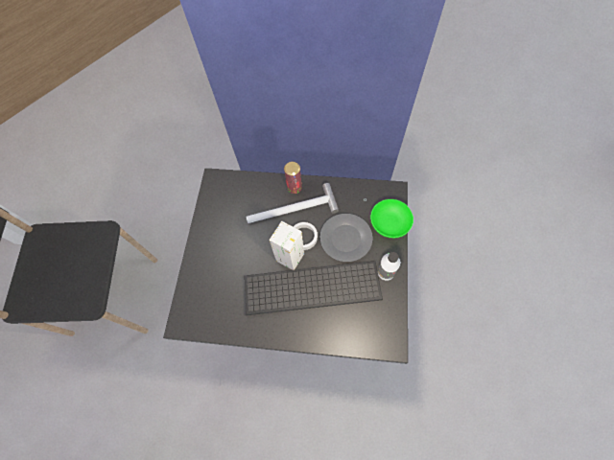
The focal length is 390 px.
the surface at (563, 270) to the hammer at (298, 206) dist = 1.5 meters
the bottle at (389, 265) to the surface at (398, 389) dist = 0.9 meters
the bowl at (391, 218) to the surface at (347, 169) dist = 0.6 meters
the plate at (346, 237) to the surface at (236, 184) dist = 0.5 meters
